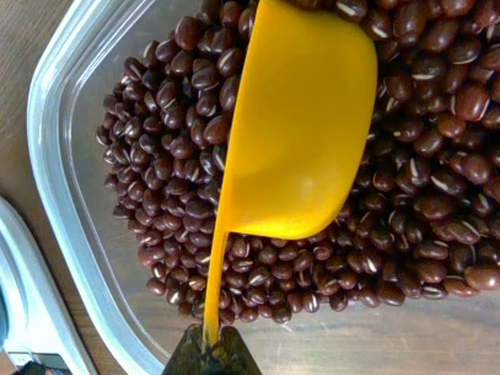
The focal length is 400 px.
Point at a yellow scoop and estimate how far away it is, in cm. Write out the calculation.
Location: (307, 92)
Opposite edges: (224, 168), (347, 194)
Span in pixels = √((347 − 224)² + (194 − 168)²) = 126 px
True span ≈ 2.9 cm
Depth = focal length × true span / span in pixels = 400 × 2.9 / 126 = 9.2 cm
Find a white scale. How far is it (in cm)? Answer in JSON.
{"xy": [42, 341], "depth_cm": 33.7}
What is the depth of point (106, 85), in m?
0.132
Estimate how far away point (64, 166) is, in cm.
13.6
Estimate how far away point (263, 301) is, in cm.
13.4
